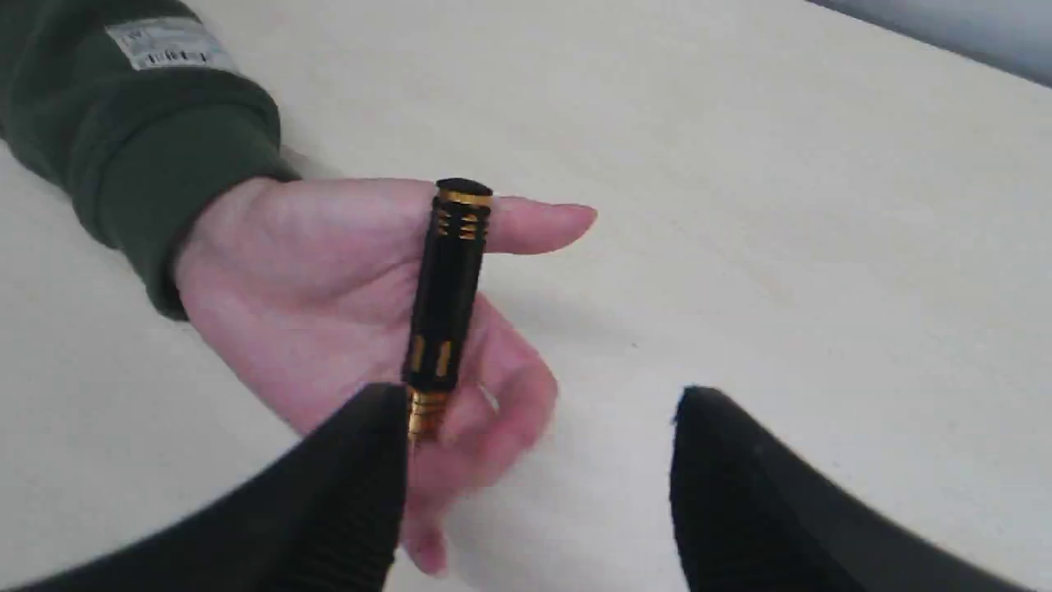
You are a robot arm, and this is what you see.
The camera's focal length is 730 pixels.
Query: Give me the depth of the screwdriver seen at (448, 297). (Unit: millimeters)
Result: 205
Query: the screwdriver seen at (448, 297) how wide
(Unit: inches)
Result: 0.7
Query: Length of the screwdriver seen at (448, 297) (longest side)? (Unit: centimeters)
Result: 7.6
